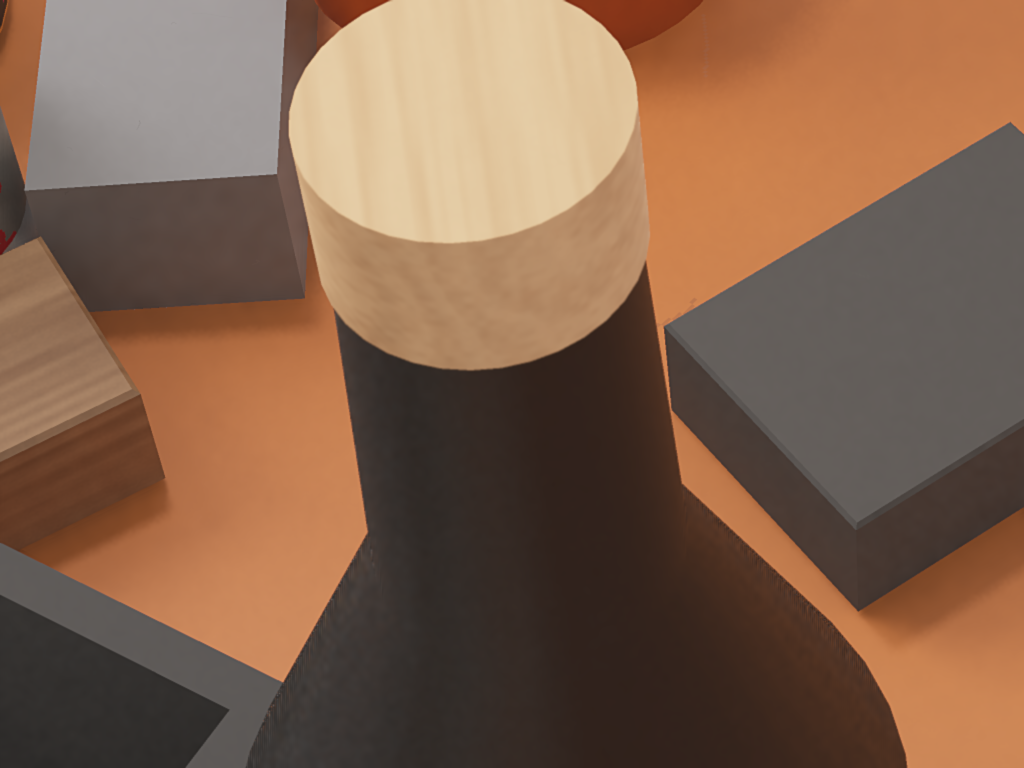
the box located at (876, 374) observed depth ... 0.611 m
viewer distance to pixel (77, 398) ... 0.624 m
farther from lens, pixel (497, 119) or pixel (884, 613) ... pixel (884, 613)
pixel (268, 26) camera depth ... 0.666 m
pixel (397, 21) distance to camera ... 0.295 m
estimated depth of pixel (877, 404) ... 0.607 m
